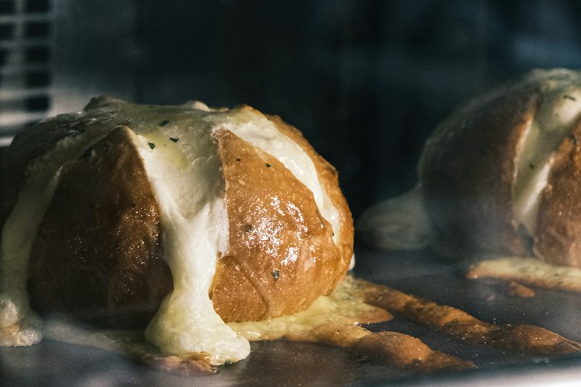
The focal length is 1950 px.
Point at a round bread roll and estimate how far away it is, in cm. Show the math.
Pixel: (166, 225)
Edges: (2, 228), (350, 221)
Size in the image = √((350 − 2)² + (228 − 221)²) = 348 px
Real size ≈ 12.0 cm
Distance from the camera = focal length × real size ÷ size in the image = 1950 × 12.0 ÷ 348 = 67.2 cm
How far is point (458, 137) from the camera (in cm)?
77.5
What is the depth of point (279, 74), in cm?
96.2
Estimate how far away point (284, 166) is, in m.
0.693
